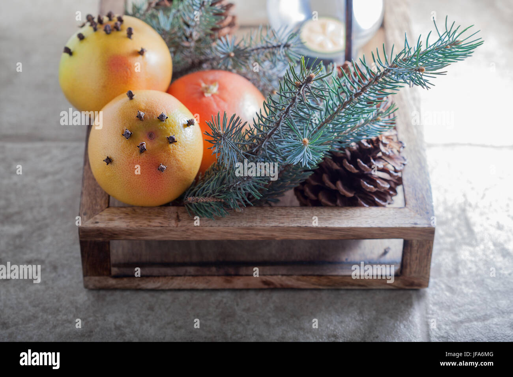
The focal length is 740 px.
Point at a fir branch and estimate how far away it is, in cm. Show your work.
Position in the image: (333, 115)
Endpoints: (185, 204), (466, 29)
Size in pixels = sqrt((466 - 185)**2 + (204 - 29)**2) = 331 px
Physical size ~ 25.7 cm
Distance = focal length * physical size / size in pixels = 740 * 25.7 / 331 = 57.5 cm
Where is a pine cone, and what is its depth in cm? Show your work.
Position in the image: (356, 175)
Endpoints: (298, 198), (403, 157)
Size in pixels = sqrt((403 - 298)**2 + (198 - 157)**2) = 113 px
Physical size ~ 9.7 cm
Distance = focal length * physical size / size in pixels = 740 * 9.7 / 113 = 63.5 cm
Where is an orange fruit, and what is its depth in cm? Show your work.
Position in the image: (145, 148)
Endpoints: (126, 202), (165, 93)
Size in pixels = sqrt((165 - 126)**2 + (202 - 93)**2) = 116 px
Physical size ~ 9.2 cm
Distance = focal length * physical size / size in pixels = 740 * 9.2 / 116 = 58.7 cm
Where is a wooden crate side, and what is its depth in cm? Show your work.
Position in the image: (259, 224)
Endpoints: (82, 224), (429, 224)
Size in pixels = 429 - 82 = 347 px
Physical size ~ 28.6 cm
Distance = focal length * physical size / size in pixels = 740 * 28.6 / 347 = 61.0 cm
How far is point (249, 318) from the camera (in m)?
0.661
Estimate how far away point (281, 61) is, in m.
0.695
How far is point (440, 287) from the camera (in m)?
0.691
